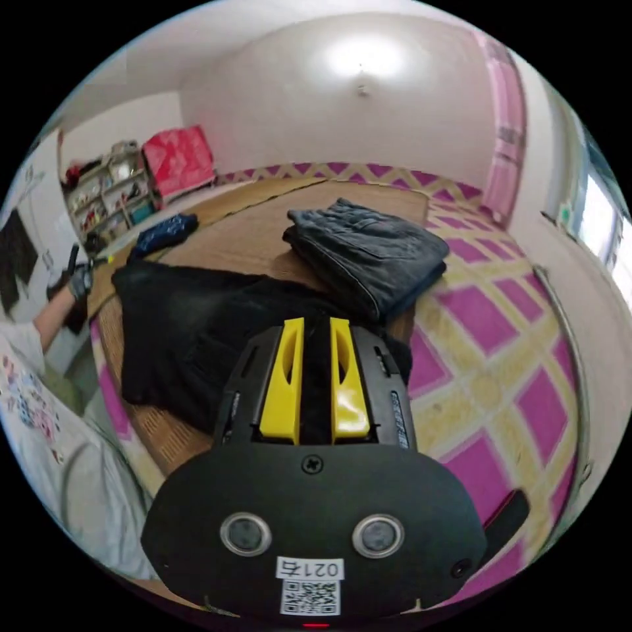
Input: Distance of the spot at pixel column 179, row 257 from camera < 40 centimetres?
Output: No.
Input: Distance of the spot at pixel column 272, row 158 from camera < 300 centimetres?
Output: Yes.
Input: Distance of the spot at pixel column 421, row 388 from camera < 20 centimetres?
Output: No.
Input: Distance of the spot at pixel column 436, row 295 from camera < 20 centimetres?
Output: No.
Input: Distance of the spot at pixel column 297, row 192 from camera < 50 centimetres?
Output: No.
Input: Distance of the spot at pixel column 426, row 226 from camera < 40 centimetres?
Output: No.
